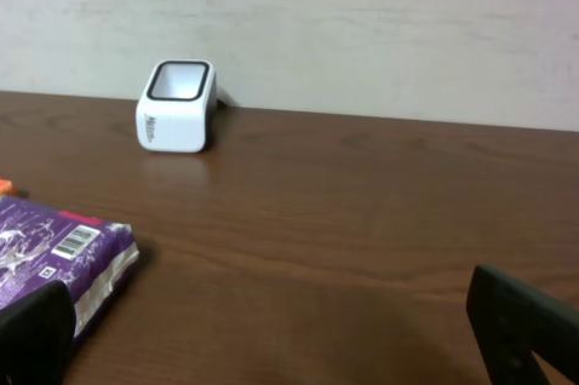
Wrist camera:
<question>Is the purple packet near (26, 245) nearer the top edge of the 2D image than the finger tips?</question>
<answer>yes</answer>
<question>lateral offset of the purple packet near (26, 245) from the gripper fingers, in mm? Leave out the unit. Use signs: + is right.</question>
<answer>-161</answer>
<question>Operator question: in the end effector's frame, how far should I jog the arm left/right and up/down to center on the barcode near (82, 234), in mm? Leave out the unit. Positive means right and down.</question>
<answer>-128, 90</answer>
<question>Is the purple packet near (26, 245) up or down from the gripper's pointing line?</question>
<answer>down</answer>
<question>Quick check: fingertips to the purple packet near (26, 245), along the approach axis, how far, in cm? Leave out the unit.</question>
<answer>14.6</answer>
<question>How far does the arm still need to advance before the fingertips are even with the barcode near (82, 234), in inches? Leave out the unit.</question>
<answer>6.4</answer>
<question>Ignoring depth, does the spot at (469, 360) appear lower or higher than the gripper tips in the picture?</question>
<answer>lower</answer>
